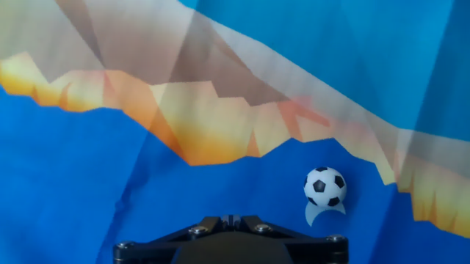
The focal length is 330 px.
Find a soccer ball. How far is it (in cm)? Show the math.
Location: (325, 183)
Endpoints: (304, 187), (346, 187)
Span in the image = 346 - 304 = 42 px
Real span ≈ 3.5 cm
Depth = focal length * real span / span in the image = 330 * 3.5 / 42 = 27.5 cm
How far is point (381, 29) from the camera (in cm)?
31.4
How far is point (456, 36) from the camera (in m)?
0.312
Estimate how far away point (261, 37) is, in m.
0.317
